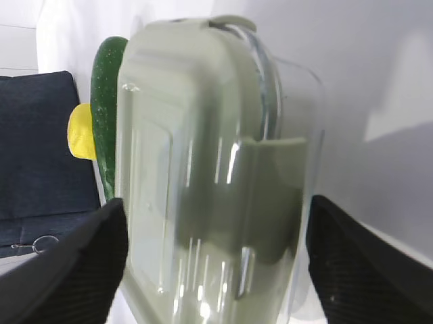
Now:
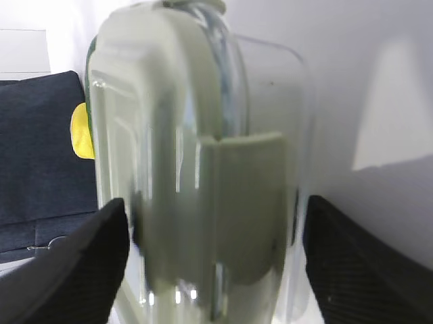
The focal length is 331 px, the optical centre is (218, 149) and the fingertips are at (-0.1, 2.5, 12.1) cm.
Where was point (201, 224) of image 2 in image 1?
[237, 208]
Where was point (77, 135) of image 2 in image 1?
[75, 134]
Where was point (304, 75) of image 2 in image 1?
[320, 91]
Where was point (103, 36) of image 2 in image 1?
[137, 45]
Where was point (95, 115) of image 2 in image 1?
[121, 116]
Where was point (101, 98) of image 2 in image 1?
[128, 101]
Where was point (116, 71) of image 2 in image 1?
[153, 78]
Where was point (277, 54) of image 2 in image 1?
[297, 72]
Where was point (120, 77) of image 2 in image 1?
[156, 83]
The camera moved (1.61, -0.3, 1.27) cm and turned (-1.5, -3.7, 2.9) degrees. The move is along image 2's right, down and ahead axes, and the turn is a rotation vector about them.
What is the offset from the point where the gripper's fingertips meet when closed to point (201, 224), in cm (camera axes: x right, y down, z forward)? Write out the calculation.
Match in image 1: (237, 208)
Lens distortion: small
Corrected for the turn = (237, 208) rotated by (1.5, 3.7, -2.9) degrees = (261, 198)
Shift in x = 261 − 201 = 60 px
Pixels from centre = 261 − 218 = 43 px
Depth = (focal length × move right − pixels from centre × move ahead) / shift = (331 × 1.61 − 43 × 1.27) / 60 = (532.91 − 54.61) / 60 = 478.3 / 60 = 8.0 cm
Right of the camera = (x − centre x) × depth / focal length = (201 − 218) × 8.0 / 331 = -0.4 cm
Down from the camera = (y − centre y) × depth / focal length = (224 − 149) × 8.0 / 331 = 1.8 cm
From the fingertips = (right, down, depth) − fingertips = (-0.4, 1.8, 8.0) − (-0.1, 2.5, 12.1) = (-0.3, -0.7, -4.1) cm
Between the fingers? no
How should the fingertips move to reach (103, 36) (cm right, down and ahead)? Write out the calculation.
Match in image 1: (137, 45)
Lens distortion: small
Corrected for the turn = (137, 45) rotated by (1.5, 3.7, -2.9) degrees = (153, 41)
Shift in x = 153 − 103 = 50 px
Pixels from centre = 153 − 218 = -65 px
Depth = (focal length × move right − pixels from centre × move ahead) / shift = (331 × 1.61 − (-65) × 1.27) / 50 = (532.91 − (-82.55)) / 50 = 615.46 / 50 = 12.3 cm
Right of the camera = (x − centre x) × depth / focal length = (103 − 218) × 12.3 / 331 = -4.3 cm
Down from the camera = (y − centre y) × depth / focal length = (36 − 149) × 12.3 / 331 = -4.2 cm
From the fingertips = (right, down, depth) − fingertips = (-4.3, -4.2, 12.3) − (-0.1, 2.5, 12.1) = (-4.2, -6.7, 0.2) cm
Between the fingers? no
